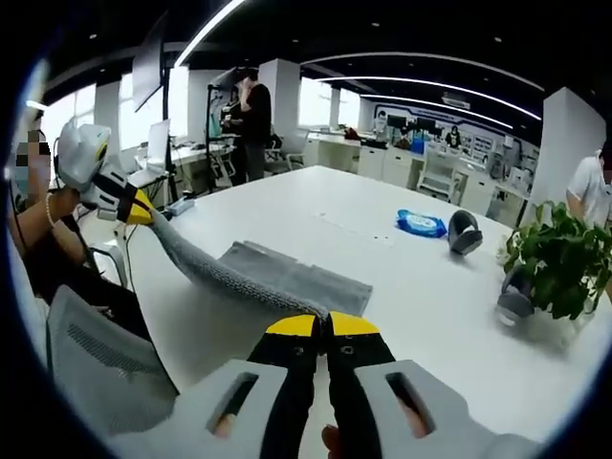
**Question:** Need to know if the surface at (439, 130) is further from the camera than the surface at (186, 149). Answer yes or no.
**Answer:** Yes.

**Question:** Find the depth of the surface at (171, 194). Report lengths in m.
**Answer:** 0.9

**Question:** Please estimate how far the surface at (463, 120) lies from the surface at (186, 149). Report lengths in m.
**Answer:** 7.3

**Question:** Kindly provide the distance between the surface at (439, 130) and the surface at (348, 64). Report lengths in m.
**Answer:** 3.2

